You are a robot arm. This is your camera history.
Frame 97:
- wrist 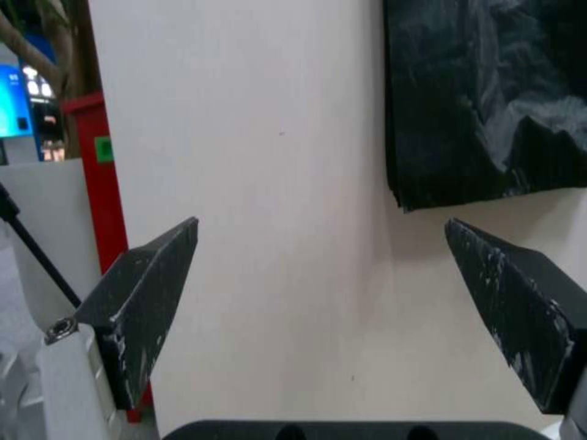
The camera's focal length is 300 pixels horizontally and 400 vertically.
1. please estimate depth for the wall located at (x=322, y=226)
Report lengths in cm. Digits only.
47.3
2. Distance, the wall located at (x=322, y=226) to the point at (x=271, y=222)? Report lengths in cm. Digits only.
8.1
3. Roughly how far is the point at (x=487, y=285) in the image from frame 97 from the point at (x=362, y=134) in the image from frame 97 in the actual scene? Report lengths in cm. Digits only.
36.6
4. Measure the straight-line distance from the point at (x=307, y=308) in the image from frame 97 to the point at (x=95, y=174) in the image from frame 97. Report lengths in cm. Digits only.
49.9
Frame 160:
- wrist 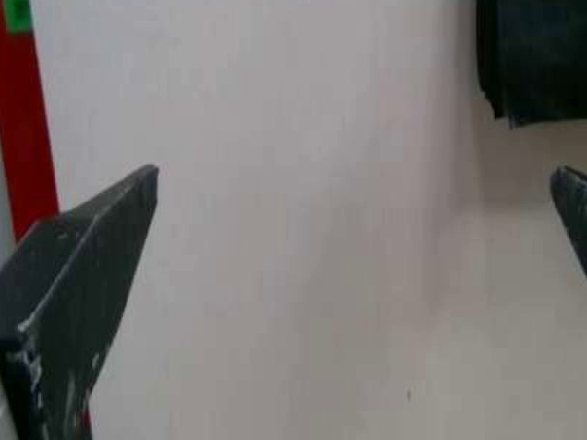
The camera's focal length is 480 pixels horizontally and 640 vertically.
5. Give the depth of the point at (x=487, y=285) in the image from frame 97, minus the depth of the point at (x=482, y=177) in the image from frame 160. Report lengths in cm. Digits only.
-35.3
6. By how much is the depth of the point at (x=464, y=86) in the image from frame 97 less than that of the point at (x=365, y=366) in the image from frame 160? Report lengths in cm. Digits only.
14.8
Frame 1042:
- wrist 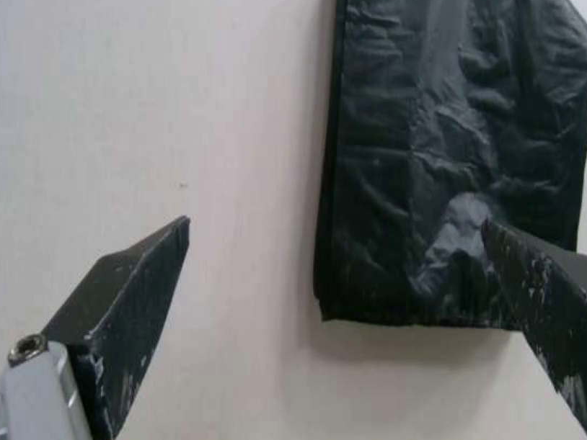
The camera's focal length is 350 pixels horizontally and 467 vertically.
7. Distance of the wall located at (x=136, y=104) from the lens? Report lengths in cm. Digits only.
38.0
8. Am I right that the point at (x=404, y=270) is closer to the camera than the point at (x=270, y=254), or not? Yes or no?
Yes
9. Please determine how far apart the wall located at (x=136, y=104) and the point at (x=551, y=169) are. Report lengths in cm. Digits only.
46.1
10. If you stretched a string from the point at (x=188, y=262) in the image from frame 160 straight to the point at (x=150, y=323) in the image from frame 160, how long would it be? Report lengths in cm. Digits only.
7.3
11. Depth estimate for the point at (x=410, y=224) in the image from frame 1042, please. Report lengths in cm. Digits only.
36.3
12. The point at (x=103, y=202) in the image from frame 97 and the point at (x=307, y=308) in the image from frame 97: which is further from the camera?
point at (x=103, y=202) in the image from frame 97
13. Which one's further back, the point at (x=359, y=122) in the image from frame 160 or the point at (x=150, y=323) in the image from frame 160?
point at (x=150, y=323) in the image from frame 160
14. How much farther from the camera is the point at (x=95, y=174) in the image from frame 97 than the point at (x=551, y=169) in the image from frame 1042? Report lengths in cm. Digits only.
24.4
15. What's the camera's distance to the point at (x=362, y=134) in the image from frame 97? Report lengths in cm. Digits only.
44.3
